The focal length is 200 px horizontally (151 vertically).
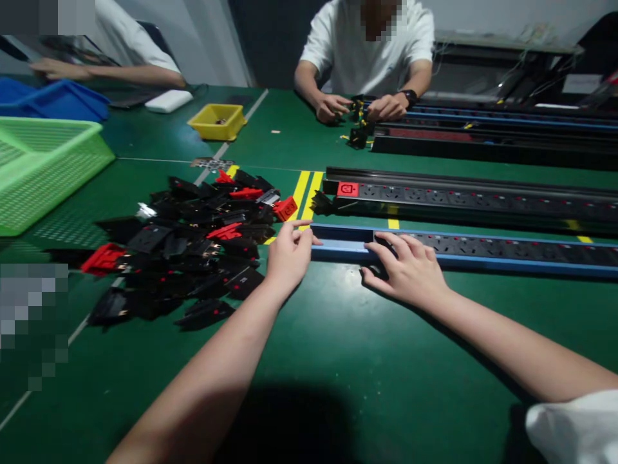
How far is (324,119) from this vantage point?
0.606 m

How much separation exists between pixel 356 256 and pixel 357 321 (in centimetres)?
12.9

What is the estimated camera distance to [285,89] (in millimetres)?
804

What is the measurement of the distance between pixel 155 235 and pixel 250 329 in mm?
242

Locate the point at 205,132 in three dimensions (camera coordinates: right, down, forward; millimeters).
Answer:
(-272, -355, 571)

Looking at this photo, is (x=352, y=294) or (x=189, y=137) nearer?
(x=352, y=294)

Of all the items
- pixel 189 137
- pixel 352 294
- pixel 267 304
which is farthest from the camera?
pixel 189 137

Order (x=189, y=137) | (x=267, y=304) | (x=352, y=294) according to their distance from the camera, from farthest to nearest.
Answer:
(x=189, y=137) > (x=352, y=294) > (x=267, y=304)

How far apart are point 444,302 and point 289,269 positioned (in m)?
0.211

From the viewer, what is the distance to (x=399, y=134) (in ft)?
1.572

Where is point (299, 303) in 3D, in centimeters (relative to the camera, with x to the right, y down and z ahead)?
(-1.3, 14.1, 30.2)

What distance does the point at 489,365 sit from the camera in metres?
0.224

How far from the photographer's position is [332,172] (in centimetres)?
44.0

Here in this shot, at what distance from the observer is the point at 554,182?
1.222ft

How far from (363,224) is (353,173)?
0.163 meters

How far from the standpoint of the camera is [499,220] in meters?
0.359

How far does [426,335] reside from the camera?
0.256m

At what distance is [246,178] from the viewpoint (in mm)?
434

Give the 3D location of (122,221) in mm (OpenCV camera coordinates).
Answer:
(-296, -22, 360)

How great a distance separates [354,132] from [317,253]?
46.6 cm

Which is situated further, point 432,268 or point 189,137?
point 189,137

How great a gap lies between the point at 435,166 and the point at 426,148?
0.072 m
